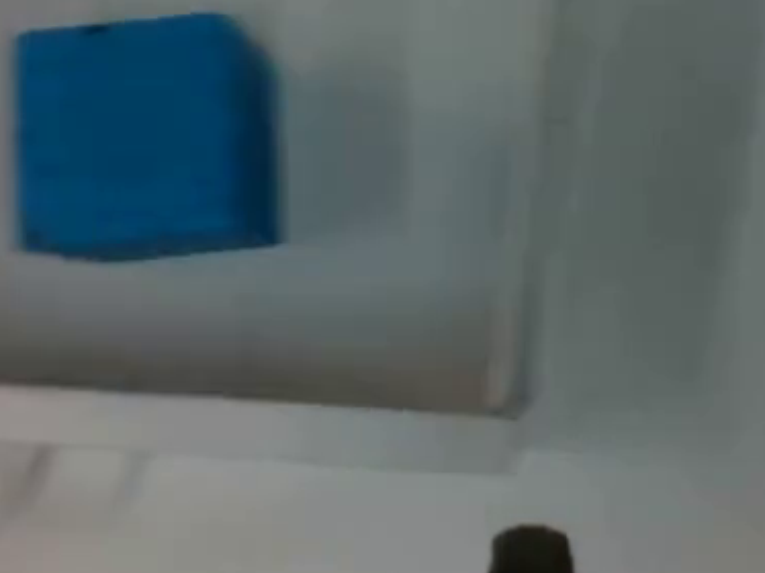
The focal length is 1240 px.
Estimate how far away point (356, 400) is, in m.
0.34
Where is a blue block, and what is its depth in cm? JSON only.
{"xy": [146, 125], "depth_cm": 28.2}
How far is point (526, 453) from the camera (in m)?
0.33
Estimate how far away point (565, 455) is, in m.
0.33
